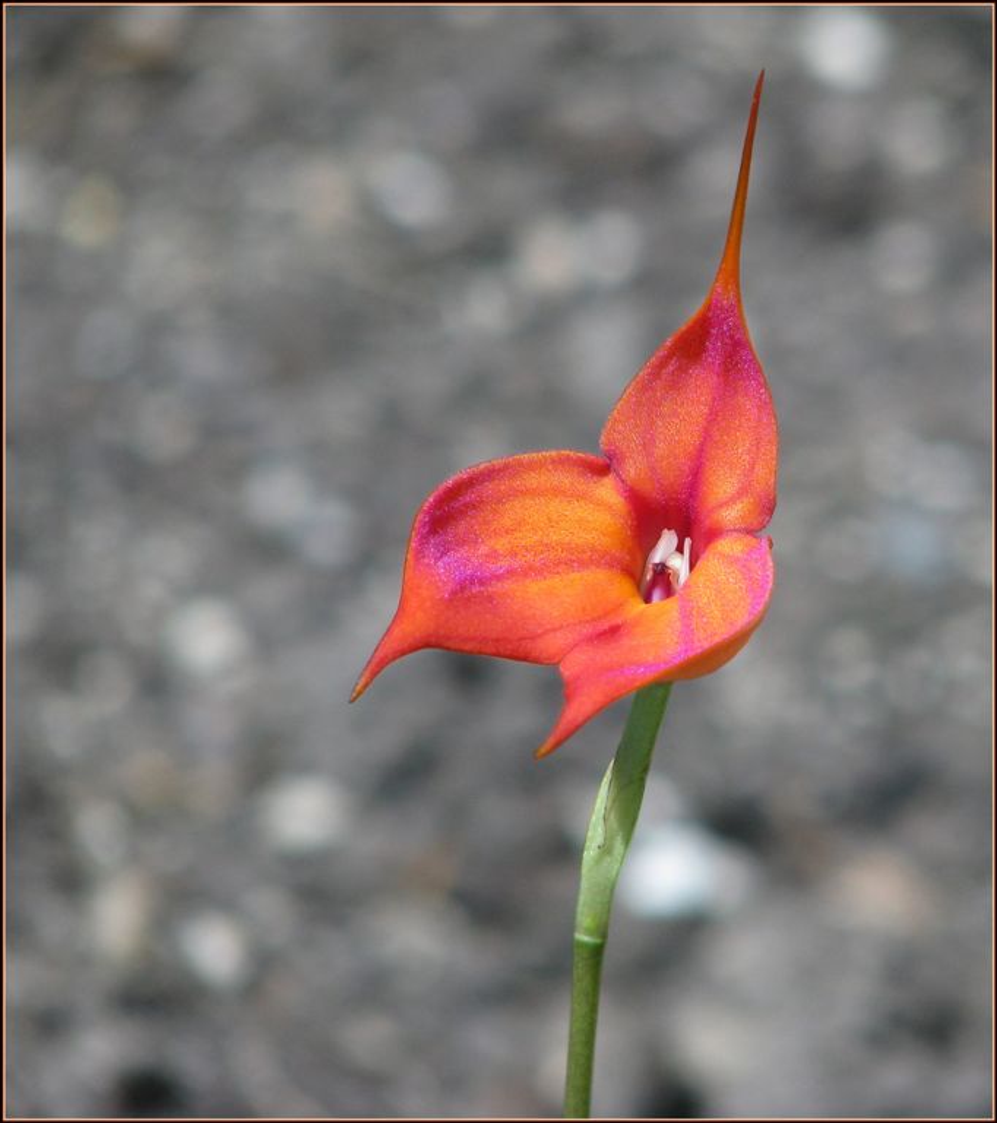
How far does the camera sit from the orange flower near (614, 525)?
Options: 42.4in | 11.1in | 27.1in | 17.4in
11.1in
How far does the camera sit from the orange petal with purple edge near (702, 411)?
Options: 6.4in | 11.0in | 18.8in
11.0in
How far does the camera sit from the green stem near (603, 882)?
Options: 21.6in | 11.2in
11.2in
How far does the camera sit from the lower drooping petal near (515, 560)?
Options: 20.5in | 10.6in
10.6in
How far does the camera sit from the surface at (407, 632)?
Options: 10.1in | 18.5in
10.1in
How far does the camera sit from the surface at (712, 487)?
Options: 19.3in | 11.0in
11.0in
